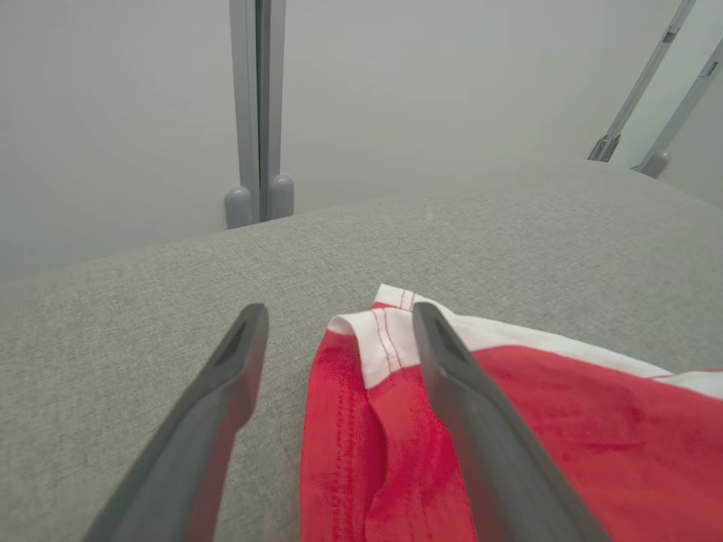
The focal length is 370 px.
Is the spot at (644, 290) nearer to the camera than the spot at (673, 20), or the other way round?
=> The spot at (644, 290).
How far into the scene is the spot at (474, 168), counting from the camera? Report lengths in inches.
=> Approximately 32.2 in.
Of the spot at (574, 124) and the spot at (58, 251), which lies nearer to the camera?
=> The spot at (58, 251).
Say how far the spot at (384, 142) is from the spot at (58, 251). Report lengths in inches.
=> Approximately 19.4 in.
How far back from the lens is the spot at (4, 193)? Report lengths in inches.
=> Approximately 14.1 in.
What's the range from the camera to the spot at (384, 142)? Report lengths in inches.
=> Approximately 25.0 in.
